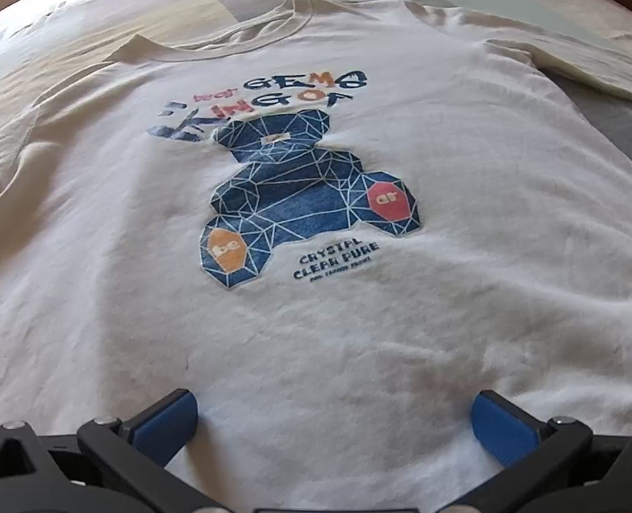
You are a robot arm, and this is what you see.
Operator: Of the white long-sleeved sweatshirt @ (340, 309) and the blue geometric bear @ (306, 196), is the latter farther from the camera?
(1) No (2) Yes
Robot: (2)
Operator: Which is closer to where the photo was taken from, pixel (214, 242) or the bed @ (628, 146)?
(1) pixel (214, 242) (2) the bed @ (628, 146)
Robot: (1)
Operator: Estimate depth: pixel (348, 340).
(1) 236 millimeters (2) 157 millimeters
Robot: (2)
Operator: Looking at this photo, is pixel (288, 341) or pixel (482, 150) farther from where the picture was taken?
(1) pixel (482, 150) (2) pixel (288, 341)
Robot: (1)
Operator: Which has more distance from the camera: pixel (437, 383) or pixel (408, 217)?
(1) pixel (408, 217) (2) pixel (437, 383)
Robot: (1)
